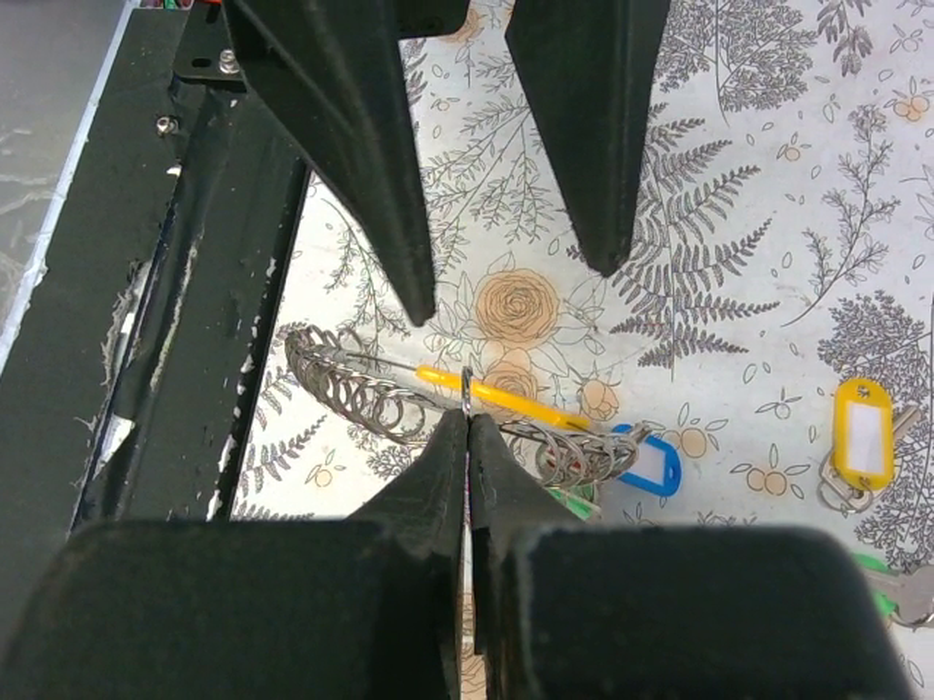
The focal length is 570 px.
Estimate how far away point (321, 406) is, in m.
0.259
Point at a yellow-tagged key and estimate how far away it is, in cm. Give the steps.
Position in the image: (864, 441)
Endpoints: (863, 379), (863, 489)
Span in pixels = 489 - 379 = 110 px
True span ≈ 4.7 cm
Distance from the camera = focal length * true span / span in pixels = 570 * 4.7 / 110 = 24.4 cm
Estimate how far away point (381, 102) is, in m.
0.099
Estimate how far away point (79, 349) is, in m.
0.270
